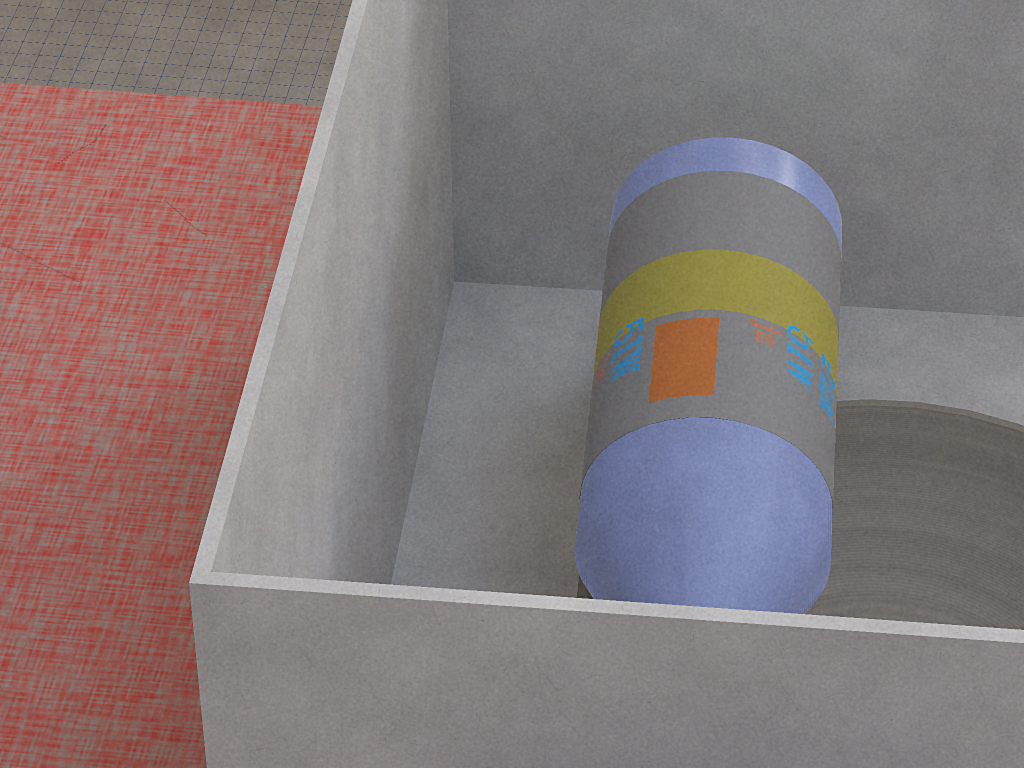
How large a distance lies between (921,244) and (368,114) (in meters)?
0.278

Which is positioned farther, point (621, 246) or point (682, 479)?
point (621, 246)

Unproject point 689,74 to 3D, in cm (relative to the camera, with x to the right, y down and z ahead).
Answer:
(6.0, -10.4, 108.1)

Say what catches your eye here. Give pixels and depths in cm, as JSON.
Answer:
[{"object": "bottle", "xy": [715, 384], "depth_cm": 86.8}]

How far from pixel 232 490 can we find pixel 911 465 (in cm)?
34.2

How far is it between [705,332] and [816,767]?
19.2 cm

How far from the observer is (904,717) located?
0.707 m

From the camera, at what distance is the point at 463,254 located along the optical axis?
113.9 centimetres

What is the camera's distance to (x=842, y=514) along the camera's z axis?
3.332 feet

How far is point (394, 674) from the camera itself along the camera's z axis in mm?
716

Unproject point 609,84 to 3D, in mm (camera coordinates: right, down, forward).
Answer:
(33, -101, 1087)

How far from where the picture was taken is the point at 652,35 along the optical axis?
1072 mm

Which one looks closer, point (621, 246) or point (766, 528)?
point (766, 528)

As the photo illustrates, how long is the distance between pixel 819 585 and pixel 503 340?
0.278 meters

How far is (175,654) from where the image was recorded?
100.4 cm

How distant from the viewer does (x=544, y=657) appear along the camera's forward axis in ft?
2.322

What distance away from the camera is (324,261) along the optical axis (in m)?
0.842

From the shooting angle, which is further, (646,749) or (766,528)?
(766,528)
